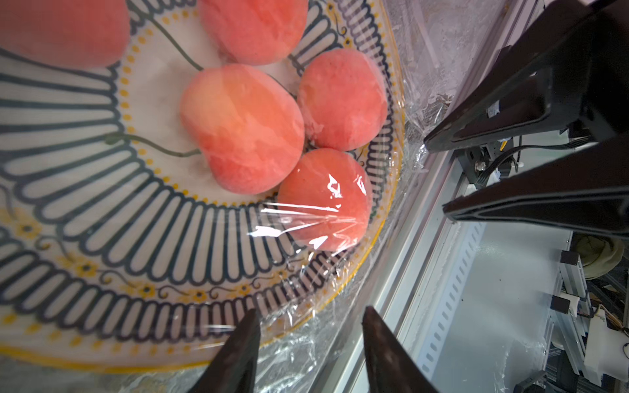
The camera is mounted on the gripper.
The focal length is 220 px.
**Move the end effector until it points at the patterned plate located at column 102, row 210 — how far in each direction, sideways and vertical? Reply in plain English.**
8.4 cm left and 4.3 cm up in the end effector's frame.

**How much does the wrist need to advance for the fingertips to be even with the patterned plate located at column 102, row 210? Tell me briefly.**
About 1.3 cm, forward only.

